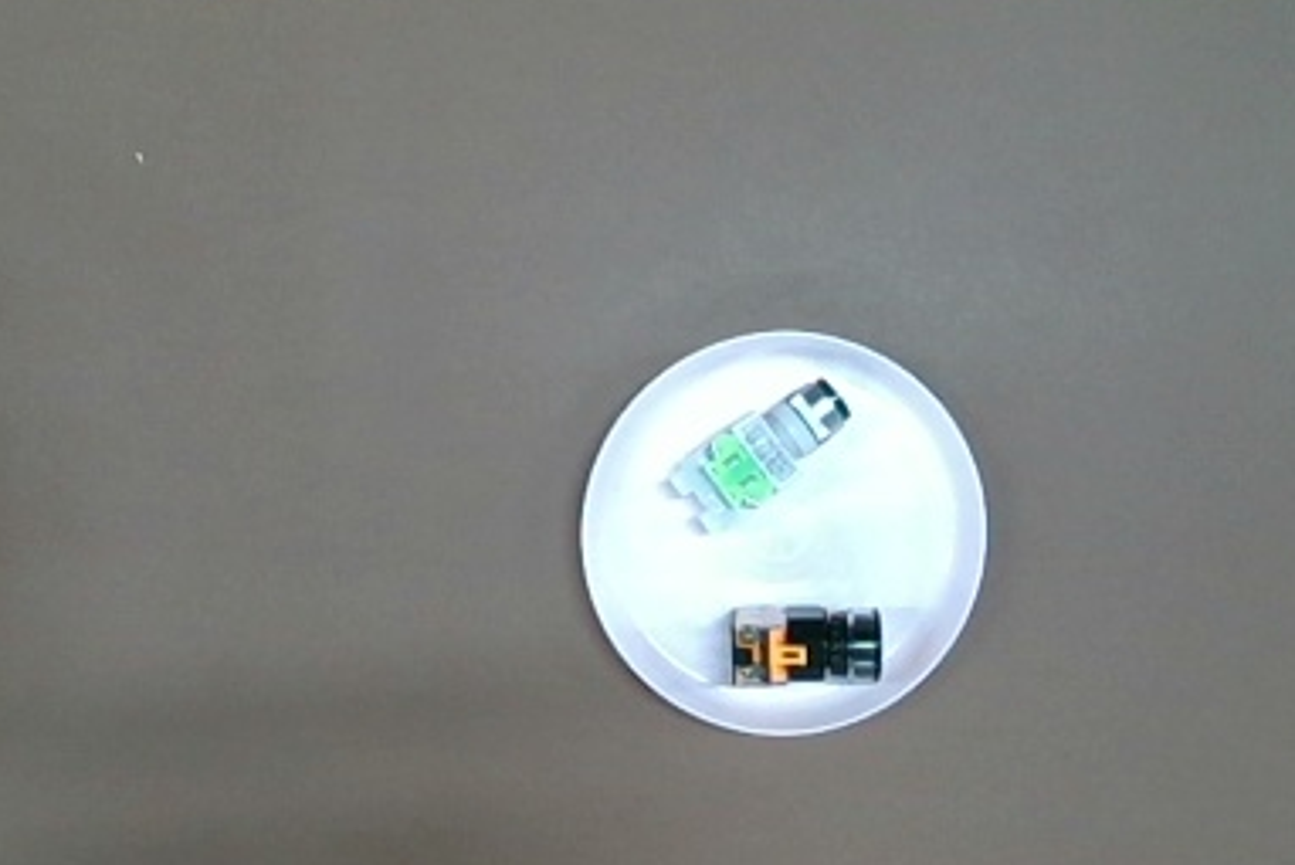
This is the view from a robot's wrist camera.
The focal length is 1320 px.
To pick up the small white plate, how wide is it across?
A) 7.3 inches
B) 3.7 inches
C) 14.2 inches
D) 27.8 inches
A
what is distance of the small white plate to the camera
A) 11.8 inches
B) 5.8 inches
C) 2.8 inches
D) 24.1 inches
D
